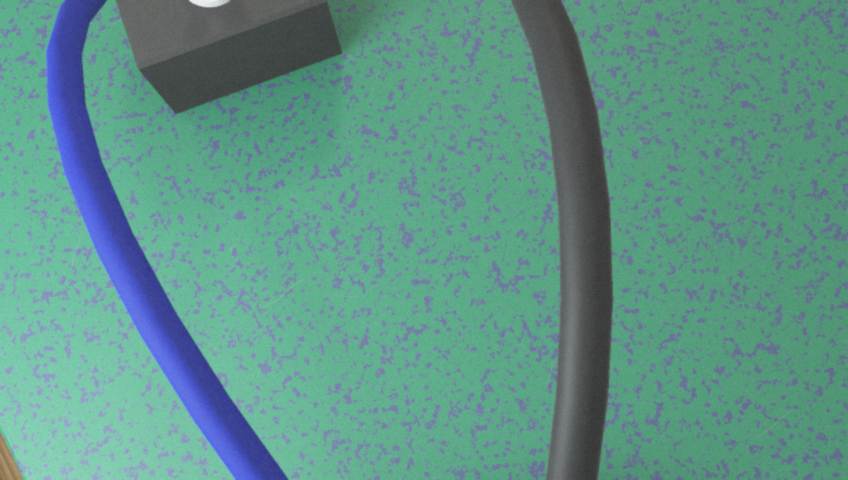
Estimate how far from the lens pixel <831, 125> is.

503 millimetres

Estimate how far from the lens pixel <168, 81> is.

477 millimetres

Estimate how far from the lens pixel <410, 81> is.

515 millimetres

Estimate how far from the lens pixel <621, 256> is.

493 millimetres

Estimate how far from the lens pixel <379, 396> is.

484 millimetres

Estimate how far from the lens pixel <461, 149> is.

507 millimetres

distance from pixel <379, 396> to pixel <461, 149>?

124 millimetres

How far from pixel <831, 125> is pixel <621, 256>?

120 millimetres

